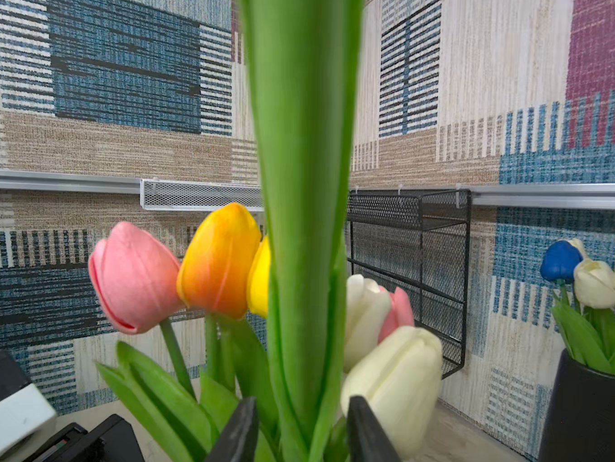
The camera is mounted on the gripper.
Taking the pink tulip seen at x=402, y=307 as the reference point, is the blue tulip seen at x=562, y=259 to the right or to the left in the picture?
right
answer left or right: which way must the black vase move to be horizontally centred in the image?
left
Assuming the black vase stays put, should the blue tulip seen at x=562, y=259 be carried down or up in the picture to reach it?
down
In camera depth, does carrying the blue tulip seen at x=562, y=259 to the pink tulip seen at x=402, y=307 take it farther from the lens or closer to the lens?
closer
Judging by the image, which way, down or up, should the black vase go to reach the pink tulip seen at x=402, y=307?
up
